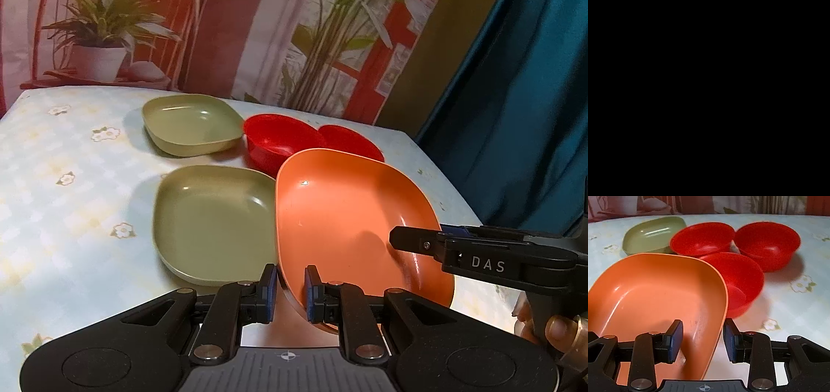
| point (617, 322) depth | 0.180 m |
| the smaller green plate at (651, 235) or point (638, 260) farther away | the smaller green plate at (651, 235) |
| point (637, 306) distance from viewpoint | 0.187 m |
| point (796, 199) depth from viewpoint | 0.508 m |
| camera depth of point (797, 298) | 0.299 m |
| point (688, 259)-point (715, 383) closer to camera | point (715, 383) |
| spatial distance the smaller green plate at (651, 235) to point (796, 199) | 0.419 m |
